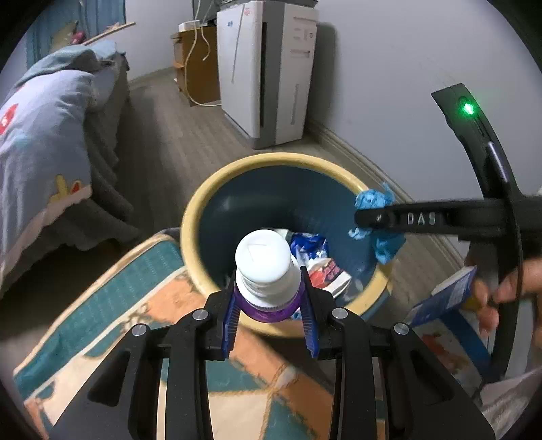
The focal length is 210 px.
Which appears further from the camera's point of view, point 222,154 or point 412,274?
point 222,154

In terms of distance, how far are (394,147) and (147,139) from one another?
104.2cm

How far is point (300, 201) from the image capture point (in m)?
0.37

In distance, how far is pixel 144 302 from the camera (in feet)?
0.64

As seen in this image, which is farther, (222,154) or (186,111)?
(186,111)

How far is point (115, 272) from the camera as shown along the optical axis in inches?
8.26

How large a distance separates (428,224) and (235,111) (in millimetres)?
859

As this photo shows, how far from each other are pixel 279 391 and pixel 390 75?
2.366 ft

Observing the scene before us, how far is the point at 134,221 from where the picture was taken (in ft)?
1.78

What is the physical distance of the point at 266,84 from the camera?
0.57 meters

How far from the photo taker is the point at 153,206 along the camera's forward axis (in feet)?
1.90

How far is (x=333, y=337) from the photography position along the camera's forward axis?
0.07 metres

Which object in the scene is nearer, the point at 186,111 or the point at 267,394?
the point at 267,394

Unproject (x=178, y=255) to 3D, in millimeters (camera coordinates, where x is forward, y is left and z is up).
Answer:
(236, 114, -39)

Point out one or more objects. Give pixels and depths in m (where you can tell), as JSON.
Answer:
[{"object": "white appliance", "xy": [268, 71], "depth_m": 0.530}, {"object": "bin", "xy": [217, 183], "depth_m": 0.274}, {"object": "blue bag", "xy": [383, 237], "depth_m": 0.173}, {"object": "purple spray bottle", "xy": [266, 262], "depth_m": 0.074}, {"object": "blue duvet", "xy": [37, 135]}]

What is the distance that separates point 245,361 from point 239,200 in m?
0.23

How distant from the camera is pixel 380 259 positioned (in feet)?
0.57

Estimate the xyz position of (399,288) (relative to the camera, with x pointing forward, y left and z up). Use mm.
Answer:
(458, -341, -171)
